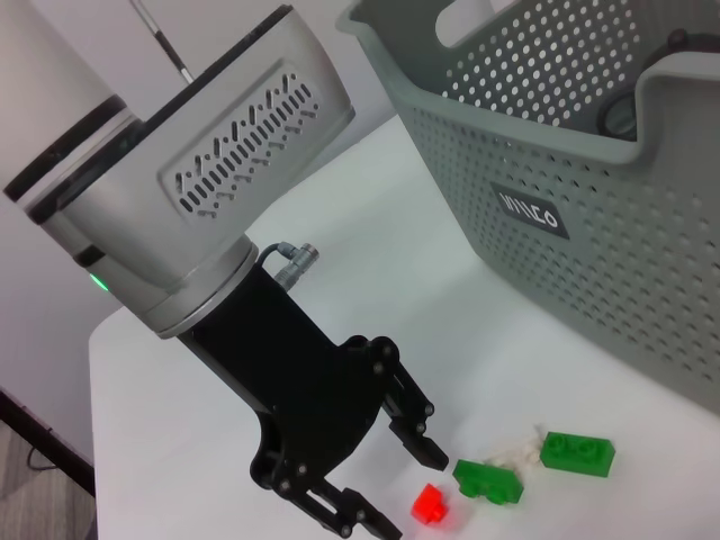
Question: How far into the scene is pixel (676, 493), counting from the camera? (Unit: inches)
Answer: 11.8in

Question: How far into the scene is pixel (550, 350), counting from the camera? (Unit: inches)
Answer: 15.6in

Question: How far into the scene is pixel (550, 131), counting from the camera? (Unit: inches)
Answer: 10.3in

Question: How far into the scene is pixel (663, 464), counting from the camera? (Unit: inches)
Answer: 12.3in

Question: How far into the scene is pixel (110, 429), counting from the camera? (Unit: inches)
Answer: 22.7in

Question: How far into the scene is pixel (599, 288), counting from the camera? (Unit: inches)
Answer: 12.7in

